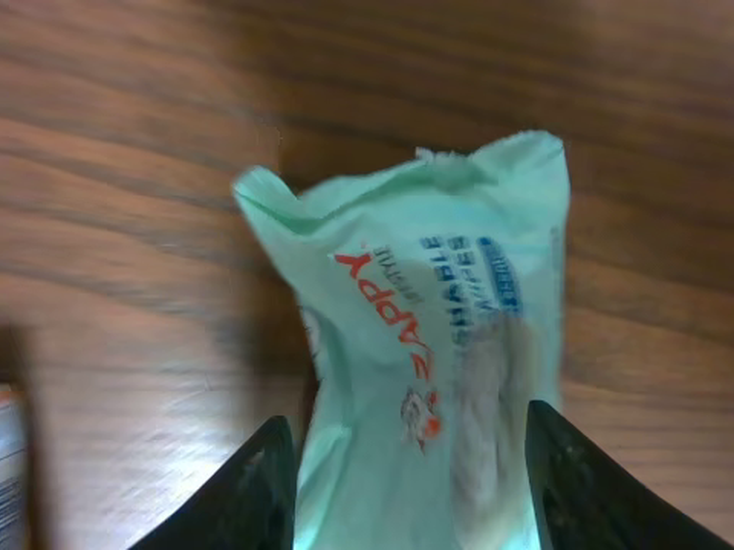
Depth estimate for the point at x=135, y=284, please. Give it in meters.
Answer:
about 0.122 m
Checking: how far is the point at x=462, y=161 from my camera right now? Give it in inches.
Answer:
about 4.7 in
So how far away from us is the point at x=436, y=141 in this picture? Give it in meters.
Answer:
about 0.130 m
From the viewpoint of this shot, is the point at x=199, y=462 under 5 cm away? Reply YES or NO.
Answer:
NO
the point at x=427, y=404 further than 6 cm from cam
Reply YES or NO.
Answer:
YES
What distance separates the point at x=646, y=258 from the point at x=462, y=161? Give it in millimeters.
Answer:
about 64 mm
